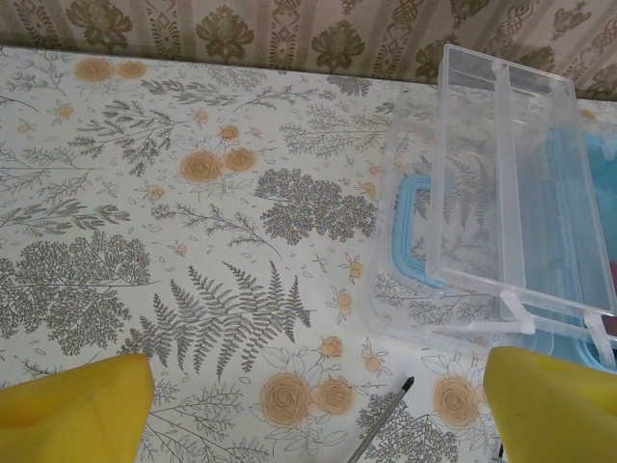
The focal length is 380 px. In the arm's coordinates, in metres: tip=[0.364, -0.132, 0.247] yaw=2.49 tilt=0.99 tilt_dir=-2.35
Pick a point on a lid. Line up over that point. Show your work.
Lid: at (501, 174)
Where the gripper would land: (263, 423)
Offset right in the image ~ 0.172 m
Offset up in the image ~ 0.172 m
Image right, in the arm's axes = (cos(yaw), sin(yaw)) = (cos(2.49), sin(2.49)) = (-0.795, 0.606)
Image up, in the arm's axes = (-sin(yaw), cos(yaw)) = (-0.606, -0.795)
Move = offset right * image right + offset up * image up = 0.172 * (-0.795, 0.606) + 0.172 * (-0.606, -0.795) = (-0.241, -0.033) m
Goal = tip + move = (0.364, -0.132) + (-0.241, -0.033) = (0.123, -0.165) m
Length of the move = sqrt((-0.241)**2 + (-0.033)**2) = 0.243 m
Already lined up (within 0.02 m)? 0.243 >= 0.02, so no
